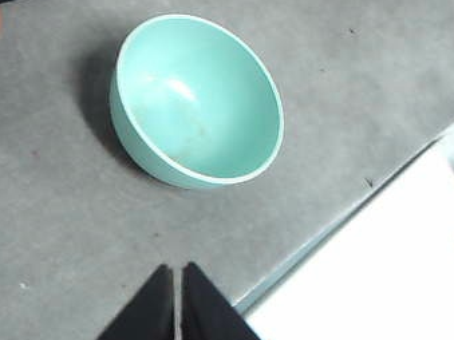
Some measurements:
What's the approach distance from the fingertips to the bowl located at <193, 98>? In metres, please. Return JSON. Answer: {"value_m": 0.308}
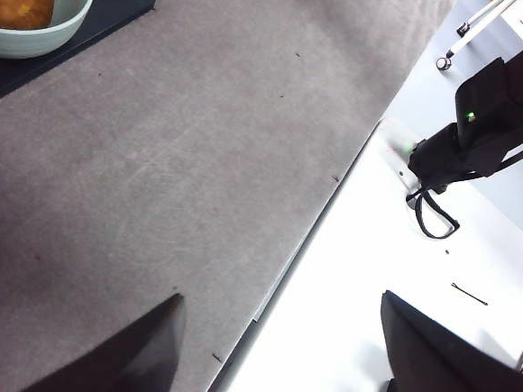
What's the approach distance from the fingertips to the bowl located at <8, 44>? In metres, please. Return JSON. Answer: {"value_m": 0.198}
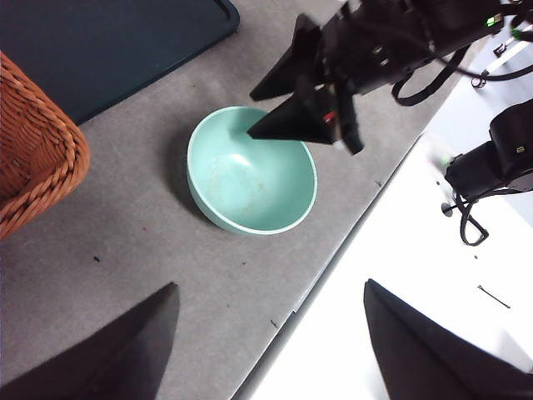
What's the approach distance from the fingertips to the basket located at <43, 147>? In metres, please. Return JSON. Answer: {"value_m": 0.158}
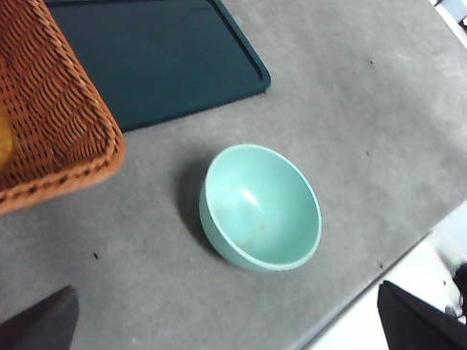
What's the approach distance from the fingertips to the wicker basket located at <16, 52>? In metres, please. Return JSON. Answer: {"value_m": 0.279}
